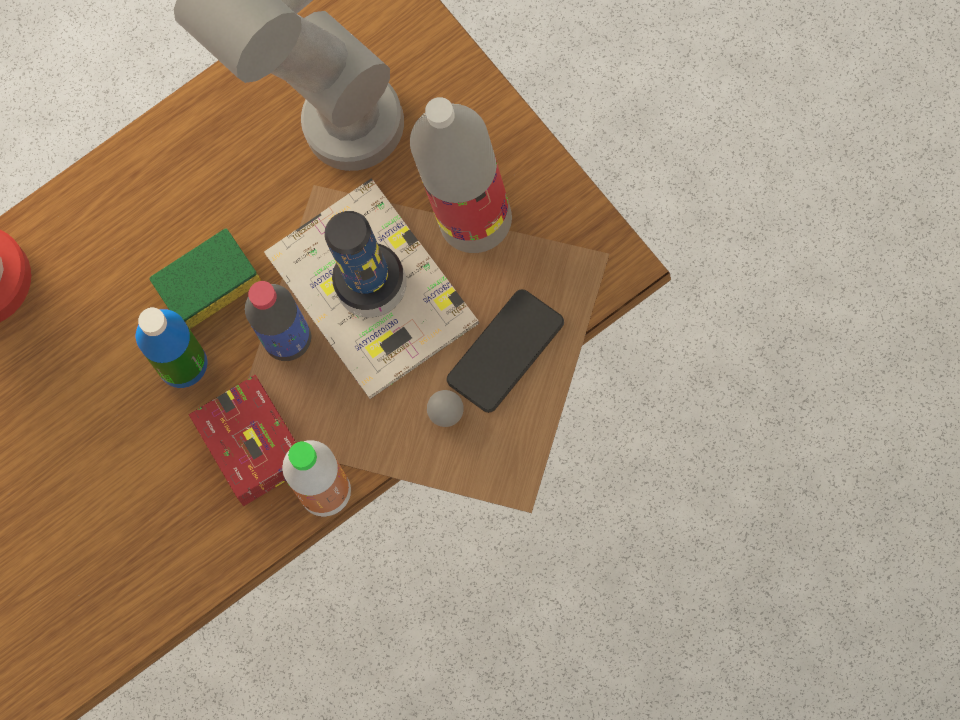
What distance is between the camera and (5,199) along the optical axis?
4081mm

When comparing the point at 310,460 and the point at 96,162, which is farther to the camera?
the point at 96,162

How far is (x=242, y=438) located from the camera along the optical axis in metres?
3.00

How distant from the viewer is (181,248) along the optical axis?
10.259 feet

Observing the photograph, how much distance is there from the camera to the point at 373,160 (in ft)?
10.22

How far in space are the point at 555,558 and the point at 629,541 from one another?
0.364 ft

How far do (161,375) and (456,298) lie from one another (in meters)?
0.36

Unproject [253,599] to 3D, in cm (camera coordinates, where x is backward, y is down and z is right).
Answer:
(-381.1, 35.4, -33.5)

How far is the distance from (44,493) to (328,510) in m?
0.35

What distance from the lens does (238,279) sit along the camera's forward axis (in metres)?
3.07

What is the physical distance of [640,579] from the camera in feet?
12.29

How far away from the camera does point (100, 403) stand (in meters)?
3.07

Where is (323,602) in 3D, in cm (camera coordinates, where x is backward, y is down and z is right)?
(-379.6, 35.7, -23.0)

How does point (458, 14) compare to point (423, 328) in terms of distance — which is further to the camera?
point (458, 14)

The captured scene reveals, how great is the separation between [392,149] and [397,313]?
8.42 inches

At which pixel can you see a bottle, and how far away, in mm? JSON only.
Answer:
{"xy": [170, 347], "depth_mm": 2960}

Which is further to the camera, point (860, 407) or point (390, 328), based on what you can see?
point (860, 407)

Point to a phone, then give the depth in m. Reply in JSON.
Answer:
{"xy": [505, 350], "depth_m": 3.020}

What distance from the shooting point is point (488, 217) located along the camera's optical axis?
2.99 m
